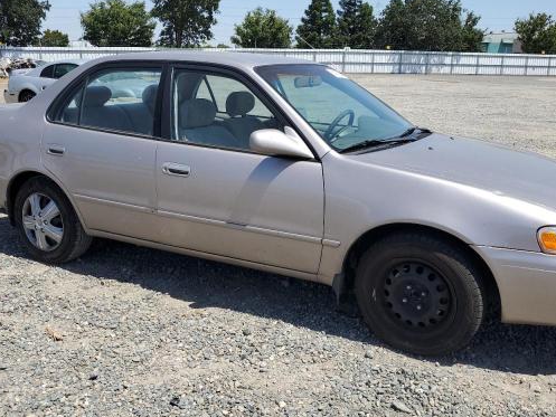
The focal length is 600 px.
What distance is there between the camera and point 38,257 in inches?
190

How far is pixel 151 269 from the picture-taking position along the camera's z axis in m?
4.70

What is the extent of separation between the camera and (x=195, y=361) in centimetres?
336

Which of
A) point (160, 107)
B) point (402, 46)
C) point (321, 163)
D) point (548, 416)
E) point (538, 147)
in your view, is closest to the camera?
point (548, 416)

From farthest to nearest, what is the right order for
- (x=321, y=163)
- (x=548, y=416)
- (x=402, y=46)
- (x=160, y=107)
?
1. (x=402, y=46)
2. (x=160, y=107)
3. (x=321, y=163)
4. (x=548, y=416)

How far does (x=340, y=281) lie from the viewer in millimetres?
3557

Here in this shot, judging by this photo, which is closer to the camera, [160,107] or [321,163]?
[321,163]

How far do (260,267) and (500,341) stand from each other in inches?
60.9

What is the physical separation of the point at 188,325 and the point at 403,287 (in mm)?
1370

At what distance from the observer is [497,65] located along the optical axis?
50.9 metres

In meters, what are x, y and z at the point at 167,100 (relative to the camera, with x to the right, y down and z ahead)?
(-0.76, -0.75, 4.15)

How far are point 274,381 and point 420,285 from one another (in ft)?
3.12

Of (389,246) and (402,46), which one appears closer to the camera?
(389,246)

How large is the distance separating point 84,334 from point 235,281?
1.19 metres

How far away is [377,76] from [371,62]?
5875 millimetres

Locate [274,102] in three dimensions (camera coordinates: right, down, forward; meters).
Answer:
(-0.02, -0.67, 3.76)

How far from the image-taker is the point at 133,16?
66.1 m

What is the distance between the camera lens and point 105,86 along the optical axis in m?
4.57

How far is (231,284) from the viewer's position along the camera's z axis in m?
4.41

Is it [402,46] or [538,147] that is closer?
[538,147]

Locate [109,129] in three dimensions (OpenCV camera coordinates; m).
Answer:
(-1.22, -0.57, 4.35)

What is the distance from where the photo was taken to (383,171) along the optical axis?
11.1 feet

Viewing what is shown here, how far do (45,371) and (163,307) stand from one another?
0.94m
